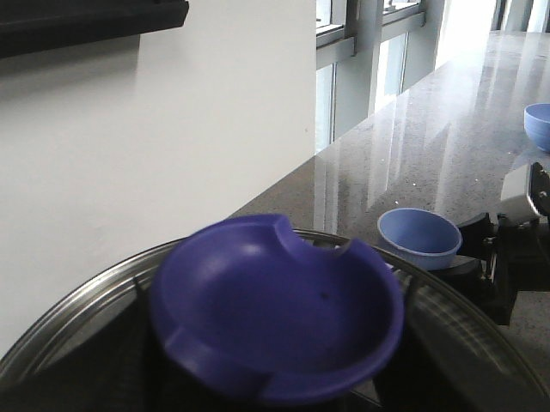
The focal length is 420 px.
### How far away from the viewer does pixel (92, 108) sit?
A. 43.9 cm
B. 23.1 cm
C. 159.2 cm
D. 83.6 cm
A

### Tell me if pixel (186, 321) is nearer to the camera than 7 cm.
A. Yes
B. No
B

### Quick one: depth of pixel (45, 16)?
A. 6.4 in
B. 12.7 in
B

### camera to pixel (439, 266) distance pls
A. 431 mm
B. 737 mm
A

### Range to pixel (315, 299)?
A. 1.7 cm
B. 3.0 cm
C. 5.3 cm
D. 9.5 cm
D

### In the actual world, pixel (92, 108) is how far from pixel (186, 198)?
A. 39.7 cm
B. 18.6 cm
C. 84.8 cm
B

